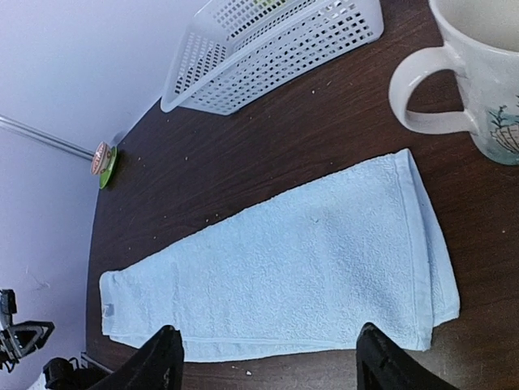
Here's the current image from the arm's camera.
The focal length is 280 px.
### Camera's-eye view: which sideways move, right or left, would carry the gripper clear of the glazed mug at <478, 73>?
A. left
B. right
A.

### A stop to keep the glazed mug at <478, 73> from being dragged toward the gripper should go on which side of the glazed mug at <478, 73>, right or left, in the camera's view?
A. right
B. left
B.

